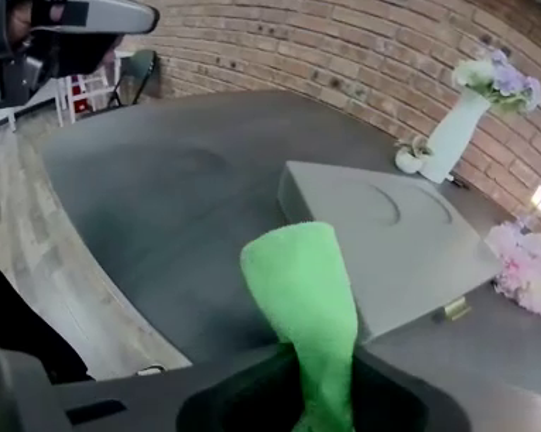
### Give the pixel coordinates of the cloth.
[300, 304]

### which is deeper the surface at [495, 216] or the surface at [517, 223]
surface at [495, 216]

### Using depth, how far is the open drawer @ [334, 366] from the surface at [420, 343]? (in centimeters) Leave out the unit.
No open drawer in view

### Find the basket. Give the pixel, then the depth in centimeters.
Not in view

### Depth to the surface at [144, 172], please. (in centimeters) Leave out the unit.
25.2

